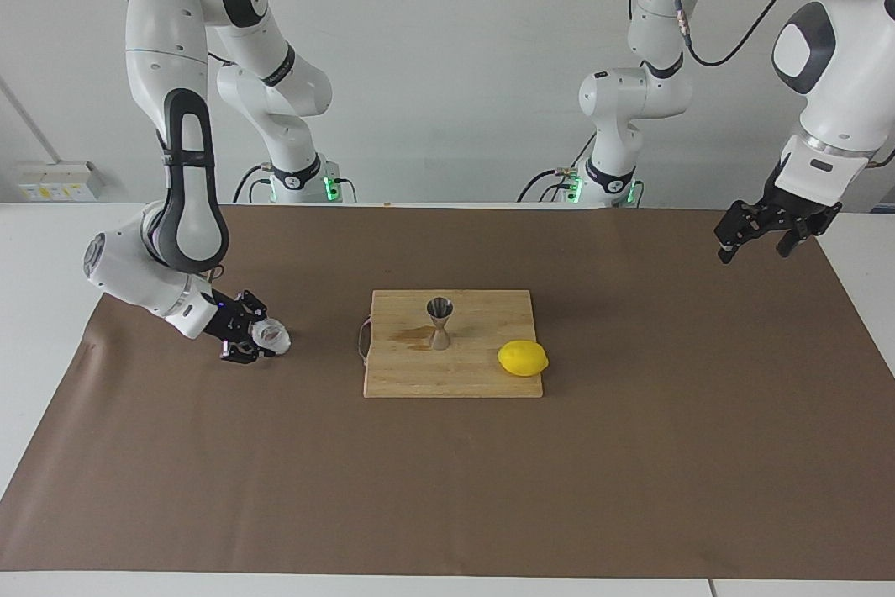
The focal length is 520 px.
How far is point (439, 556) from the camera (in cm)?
79.8
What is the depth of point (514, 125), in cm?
179.7
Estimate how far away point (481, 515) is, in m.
0.836
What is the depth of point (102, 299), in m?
1.073
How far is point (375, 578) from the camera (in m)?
0.779
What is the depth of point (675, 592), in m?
0.771
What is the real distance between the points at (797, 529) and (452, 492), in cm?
55.8
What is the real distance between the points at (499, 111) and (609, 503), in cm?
134.0
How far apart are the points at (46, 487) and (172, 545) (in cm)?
24.9
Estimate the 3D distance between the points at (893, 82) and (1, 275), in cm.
152.1
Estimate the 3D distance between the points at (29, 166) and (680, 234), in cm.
218.0
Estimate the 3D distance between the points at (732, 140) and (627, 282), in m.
1.117
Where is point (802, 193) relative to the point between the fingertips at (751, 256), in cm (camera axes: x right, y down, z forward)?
-5.1, -5.3, -18.0
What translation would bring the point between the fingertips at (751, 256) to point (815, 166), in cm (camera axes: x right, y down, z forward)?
-4.0, -8.1, -18.5
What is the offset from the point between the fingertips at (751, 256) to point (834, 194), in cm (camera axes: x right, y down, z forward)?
-2.9, -4.8, -19.8
